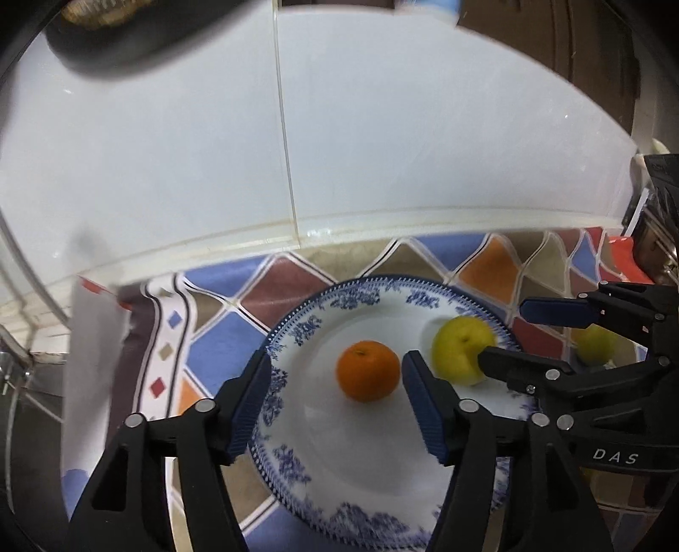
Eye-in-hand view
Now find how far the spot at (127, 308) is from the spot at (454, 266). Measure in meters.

~0.346 meters

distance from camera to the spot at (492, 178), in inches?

Approximately 8.7 inches.

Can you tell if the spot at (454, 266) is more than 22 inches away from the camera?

no

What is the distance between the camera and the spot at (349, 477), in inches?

Roughly 5.1 inches from the viewpoint.

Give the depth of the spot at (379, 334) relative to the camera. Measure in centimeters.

Somewhere near 20.5 centimeters.

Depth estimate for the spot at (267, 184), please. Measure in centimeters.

19.7 centimeters, roughly.

